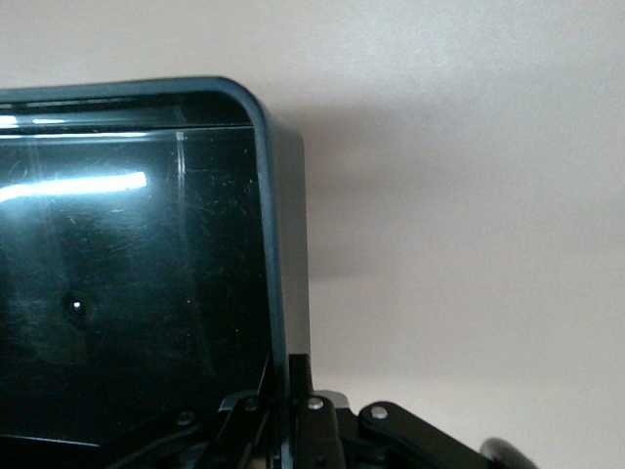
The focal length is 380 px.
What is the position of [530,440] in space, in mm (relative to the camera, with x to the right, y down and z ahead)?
(205, 194, 355)

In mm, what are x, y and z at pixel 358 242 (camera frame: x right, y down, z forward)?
(35, 5, 304)

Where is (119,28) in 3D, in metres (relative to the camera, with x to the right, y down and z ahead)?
(-0.138, -0.146, 0.264)

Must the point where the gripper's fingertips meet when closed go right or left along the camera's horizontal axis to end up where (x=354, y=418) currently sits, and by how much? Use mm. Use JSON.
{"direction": "right", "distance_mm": 23}

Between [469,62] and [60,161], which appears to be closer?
[60,161]

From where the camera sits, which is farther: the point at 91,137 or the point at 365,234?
the point at 365,234

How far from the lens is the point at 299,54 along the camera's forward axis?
0.844 ft

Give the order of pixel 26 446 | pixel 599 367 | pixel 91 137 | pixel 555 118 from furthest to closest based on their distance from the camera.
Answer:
pixel 599 367 > pixel 26 446 > pixel 555 118 > pixel 91 137

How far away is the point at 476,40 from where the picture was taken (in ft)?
0.800

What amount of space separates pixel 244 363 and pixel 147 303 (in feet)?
0.235

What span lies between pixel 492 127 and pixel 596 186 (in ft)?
0.288

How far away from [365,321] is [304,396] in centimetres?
21.0

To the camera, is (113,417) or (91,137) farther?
(113,417)

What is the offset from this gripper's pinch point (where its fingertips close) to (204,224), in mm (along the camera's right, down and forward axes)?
(-52, -66, 50)

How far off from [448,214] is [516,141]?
0.068m

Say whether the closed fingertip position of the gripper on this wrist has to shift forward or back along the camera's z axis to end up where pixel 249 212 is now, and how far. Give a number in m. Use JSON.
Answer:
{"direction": "forward", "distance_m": 0.044}

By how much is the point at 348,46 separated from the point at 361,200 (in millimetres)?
108

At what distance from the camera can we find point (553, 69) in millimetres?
245

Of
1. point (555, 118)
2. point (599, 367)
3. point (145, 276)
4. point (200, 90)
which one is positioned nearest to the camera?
point (200, 90)

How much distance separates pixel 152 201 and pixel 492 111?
22.9 centimetres

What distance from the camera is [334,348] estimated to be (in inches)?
13.40

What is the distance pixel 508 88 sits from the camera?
252mm

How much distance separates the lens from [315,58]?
25.7 cm

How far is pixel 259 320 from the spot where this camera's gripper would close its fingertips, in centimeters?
6.9

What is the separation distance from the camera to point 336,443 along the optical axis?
0.302 ft

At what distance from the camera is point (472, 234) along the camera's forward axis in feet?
0.958

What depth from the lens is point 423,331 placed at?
32.6 cm
